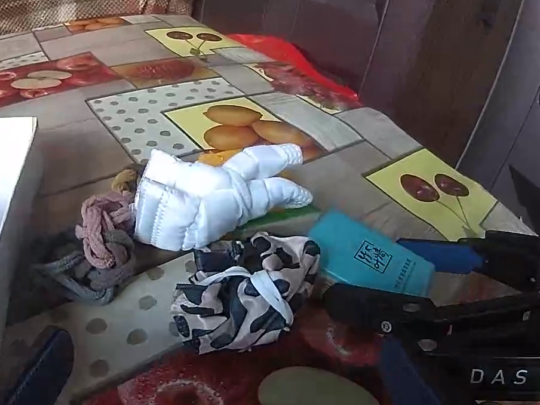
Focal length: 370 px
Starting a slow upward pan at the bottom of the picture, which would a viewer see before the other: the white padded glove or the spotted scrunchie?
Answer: The spotted scrunchie
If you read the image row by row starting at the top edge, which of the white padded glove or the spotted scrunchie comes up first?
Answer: The white padded glove
